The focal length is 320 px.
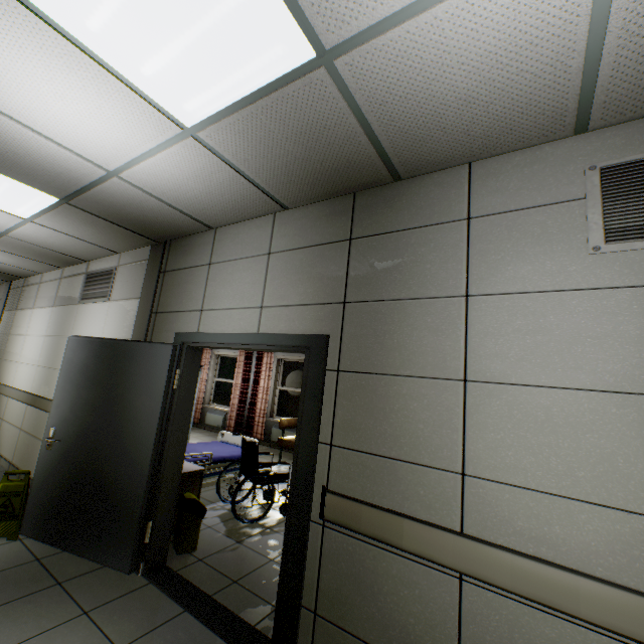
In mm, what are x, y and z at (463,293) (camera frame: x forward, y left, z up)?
(1888, -829, 168)

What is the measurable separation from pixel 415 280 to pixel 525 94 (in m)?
1.04

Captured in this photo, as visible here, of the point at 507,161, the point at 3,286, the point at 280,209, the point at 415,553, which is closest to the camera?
the point at 415,553

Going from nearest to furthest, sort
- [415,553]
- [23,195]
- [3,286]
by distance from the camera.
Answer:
[415,553] < [23,195] < [3,286]

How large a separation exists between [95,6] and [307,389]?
87.2 inches

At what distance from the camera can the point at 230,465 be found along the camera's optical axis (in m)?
4.63

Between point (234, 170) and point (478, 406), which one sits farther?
point (234, 170)

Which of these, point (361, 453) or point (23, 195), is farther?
point (23, 195)

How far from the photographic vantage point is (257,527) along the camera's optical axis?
13.1 feet

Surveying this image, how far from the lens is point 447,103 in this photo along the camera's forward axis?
5.31ft

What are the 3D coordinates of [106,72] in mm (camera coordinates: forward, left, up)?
(1658, 1112, 1283)

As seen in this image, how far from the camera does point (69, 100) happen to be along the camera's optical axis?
1.86 m

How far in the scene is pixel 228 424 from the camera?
934cm

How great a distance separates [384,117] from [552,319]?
138 centimetres

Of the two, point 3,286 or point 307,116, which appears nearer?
point 307,116

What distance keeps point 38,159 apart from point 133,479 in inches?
110

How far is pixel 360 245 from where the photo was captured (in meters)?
2.35

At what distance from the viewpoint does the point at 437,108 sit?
5.42 ft

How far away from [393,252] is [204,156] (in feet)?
4.80

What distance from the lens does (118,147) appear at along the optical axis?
2.23m

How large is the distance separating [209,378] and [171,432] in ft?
25.2

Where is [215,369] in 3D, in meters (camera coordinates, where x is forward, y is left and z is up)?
(10.52, 3.47, -1.56)

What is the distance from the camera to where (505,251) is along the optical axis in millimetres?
1812
